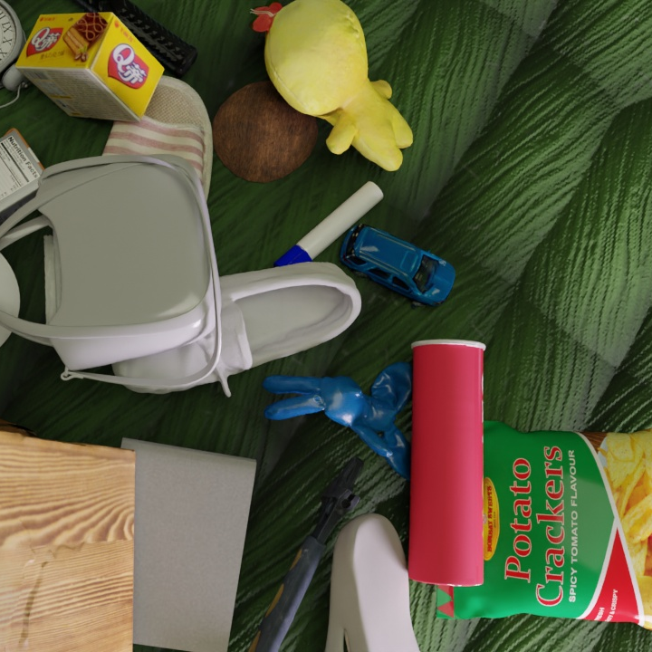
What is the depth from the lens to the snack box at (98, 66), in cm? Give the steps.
Edge pixels: (16, 66), (163, 67)
Real size across the line of sight ≈ 13.8 cm
Size in pixels = √((163 - 16)² + (67 - 66)²) = 147 px
Focal length ≈ 830 px
Distance from the camera = focal length × real size / size in pixels = 830 × 13.8 / 147 = 77.9 cm
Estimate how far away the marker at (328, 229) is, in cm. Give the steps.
Edge pixels: (282, 266), (377, 184)
Real size across the line of sight ≈ 12.7 cm
Size in pixels = √((377 - 282)² + (266 - 184)²) = 125 px
Distance from the camera = focal length × real size / size in pixels = 830 × 12.7 / 125 = 84.3 cm
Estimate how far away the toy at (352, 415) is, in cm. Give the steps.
Edge pixels: (263, 386), (411, 386)
Real size across the line of sight ≈ 14.2 cm
Size in pixels = 411 - 263 = 148 px
Distance from the camera = focal length × real size / size in pixels = 830 × 14.2 / 148 = 79.6 cm
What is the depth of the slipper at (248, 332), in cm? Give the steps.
Edge pixels: (125, 377), (349, 275)
Real size across the line of sight ≈ 23.3 cm
Size in pixels = √((349 - 125)² + (377 - 275)²) = 246 px
Distance from the camera = focal length × real size / size in pixels = 830 × 23.3 / 246 = 78.6 cm
